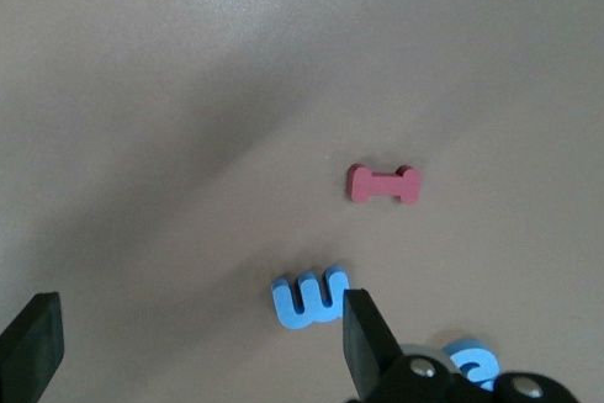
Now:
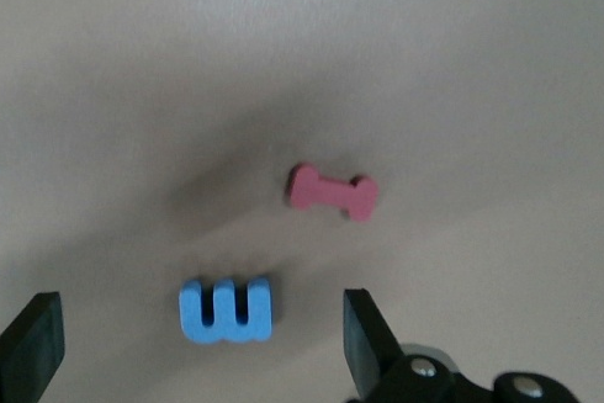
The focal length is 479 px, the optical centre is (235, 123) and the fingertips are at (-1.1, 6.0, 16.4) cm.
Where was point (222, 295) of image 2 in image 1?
[308, 285]
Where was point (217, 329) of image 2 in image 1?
[308, 314]
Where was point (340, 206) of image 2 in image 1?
[392, 194]
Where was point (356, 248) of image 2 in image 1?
[412, 228]
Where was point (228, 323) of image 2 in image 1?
[317, 308]
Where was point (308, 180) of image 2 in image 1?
[364, 178]
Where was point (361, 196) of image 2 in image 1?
[408, 183]
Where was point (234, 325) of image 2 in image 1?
[322, 309]
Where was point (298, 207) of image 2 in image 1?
[359, 201]
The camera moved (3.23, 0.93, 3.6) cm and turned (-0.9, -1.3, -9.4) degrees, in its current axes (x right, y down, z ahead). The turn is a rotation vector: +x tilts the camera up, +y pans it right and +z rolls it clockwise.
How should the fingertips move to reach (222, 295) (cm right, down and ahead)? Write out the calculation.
In image 1: (308, 285)
Lens distortion: small
Corrected for the turn = (308, 285) rotated by (0.9, 1.3, 9.4) degrees = (292, 288)
Parallax in x = 292 - 222 = 70 px
Pixels from centre = 292 - 235 = 57 px
Depth = (focal length * move right - pixels from centre * move ahead) / parallax = (479 * 3.23 - 57 * 3.6) / 70 = (1547.17 - 205.2) / 70 = 1341.97 / 70 = 19.2 cm
Right of the camera = (x - centre x) * depth / focal length = (222 - 235) * 19.2 / 479 = -0.5 cm
Down from the camera = (y - centre y) * depth / focal length = (295 - 123) * 19.2 / 479 = 6.9 cm
Offset = (right, down, depth) - fingertips = (-0.5, 6.9, 19.2) - (-1.1, 6.0, 16.4) = (0.6, 0.9, 2.8) cm
Between the fingers? no
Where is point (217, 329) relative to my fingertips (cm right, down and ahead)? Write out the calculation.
In image 1: (308, 314)
Lens distortion: small
Corrected for the turn = (308, 314) rotated by (0.9, 1.3, 9.4) degrees = (287, 316)
Parallax in x = 287 - 217 = 70 px
Pixels from centre = 287 - 235 = 52 px
Depth = (focal length * move right - pixels from centre * move ahead) / parallax = (479 * 3.23 - 52 * 3.6) / 70 = (1547.17 - 187.2) / 70 = 1359.97 / 70 = 19.4 cm
Right of the camera = (x - centre x) * depth / focal length = (217 - 235) * 19.4 / 479 = -0.7 cm
Down from the camera = (y - centre y) * depth / focal length = (329 - 123) * 19.4 / 479 = 8.3 cm
Offset = (right, down, depth) - fingertips = (-0.7, 8.3, 19.4) - (-1.1, 6.0, 16.4) = (0.4, 2.3, 3.0) cm
Between the fingers? no
